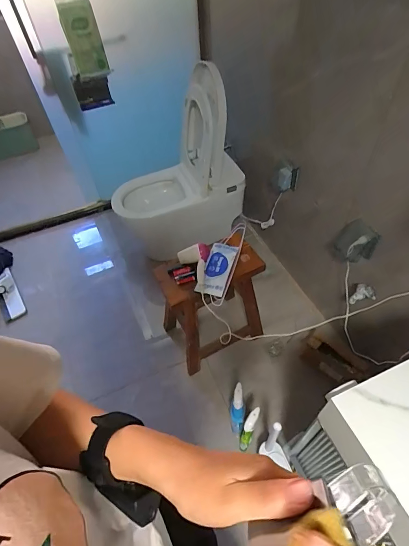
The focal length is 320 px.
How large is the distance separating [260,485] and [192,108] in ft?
5.62

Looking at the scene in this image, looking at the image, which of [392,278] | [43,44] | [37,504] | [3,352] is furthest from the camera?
[43,44]

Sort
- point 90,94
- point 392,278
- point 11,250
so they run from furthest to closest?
point 11,250, point 90,94, point 392,278

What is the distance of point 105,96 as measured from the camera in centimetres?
182.1

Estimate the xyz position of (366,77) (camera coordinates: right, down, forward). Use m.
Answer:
(0.546, -0.661, 1.089)

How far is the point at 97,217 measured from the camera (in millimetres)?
2340

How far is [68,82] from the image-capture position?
1.72 m

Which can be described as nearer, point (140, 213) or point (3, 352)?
point (3, 352)

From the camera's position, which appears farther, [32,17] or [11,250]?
[11,250]

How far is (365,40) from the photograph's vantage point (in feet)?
3.52

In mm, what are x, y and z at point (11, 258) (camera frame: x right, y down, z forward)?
(-1272, -92, 2122)

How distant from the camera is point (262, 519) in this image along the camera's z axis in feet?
0.68

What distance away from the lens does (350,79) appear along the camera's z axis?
116.2 centimetres

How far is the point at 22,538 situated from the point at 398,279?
1.25 metres

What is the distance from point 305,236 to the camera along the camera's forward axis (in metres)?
1.66

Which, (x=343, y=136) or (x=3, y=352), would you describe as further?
(x=343, y=136)

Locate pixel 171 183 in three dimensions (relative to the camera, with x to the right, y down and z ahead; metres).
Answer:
(-0.190, -0.518, 1.873)

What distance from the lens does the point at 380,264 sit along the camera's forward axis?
1.17 m

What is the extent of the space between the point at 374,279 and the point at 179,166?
3.768 feet

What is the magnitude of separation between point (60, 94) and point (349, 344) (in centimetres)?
195.7

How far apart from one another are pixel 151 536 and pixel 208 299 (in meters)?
0.86

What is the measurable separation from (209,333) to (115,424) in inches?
58.84

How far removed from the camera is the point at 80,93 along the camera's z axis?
6.416ft
